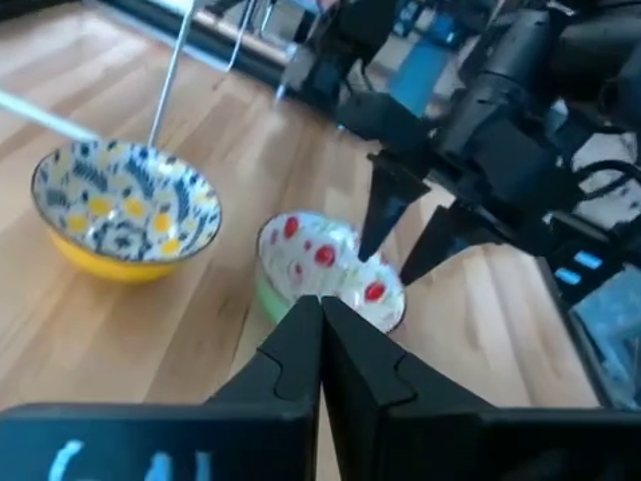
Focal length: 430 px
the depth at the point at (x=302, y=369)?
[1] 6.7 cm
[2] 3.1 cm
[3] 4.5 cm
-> [1]
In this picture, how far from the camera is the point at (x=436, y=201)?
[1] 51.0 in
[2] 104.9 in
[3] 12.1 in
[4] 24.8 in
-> [4]
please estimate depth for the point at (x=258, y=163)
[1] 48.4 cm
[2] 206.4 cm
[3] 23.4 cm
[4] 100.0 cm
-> [1]
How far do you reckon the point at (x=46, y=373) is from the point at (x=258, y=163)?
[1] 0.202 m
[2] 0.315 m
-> [2]
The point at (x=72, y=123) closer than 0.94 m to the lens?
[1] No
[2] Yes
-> [2]
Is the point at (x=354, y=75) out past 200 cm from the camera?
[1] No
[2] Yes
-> [1]
